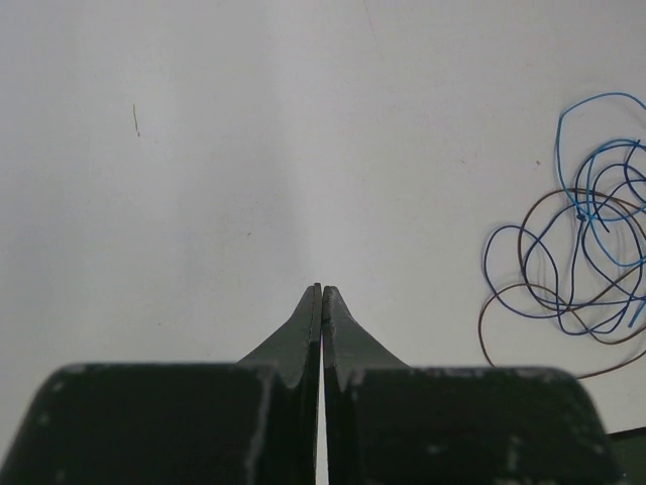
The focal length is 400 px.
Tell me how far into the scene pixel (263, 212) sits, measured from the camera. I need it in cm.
31.5 cm.
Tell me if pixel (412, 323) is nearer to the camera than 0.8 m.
Yes.
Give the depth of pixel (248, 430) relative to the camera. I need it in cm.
3.1 cm.
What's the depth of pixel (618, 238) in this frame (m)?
0.352 m.
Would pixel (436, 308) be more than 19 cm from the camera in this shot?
Yes.
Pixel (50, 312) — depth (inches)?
11.6 in.
